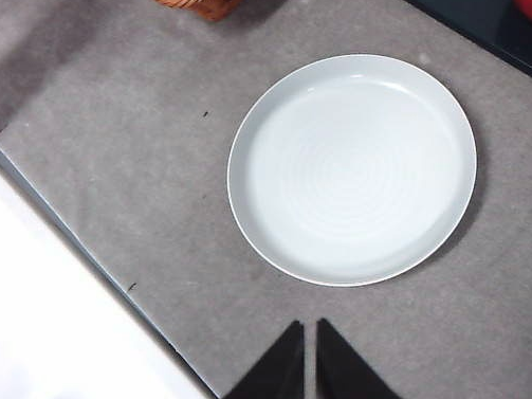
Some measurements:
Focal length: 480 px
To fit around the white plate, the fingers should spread 18.5 cm.
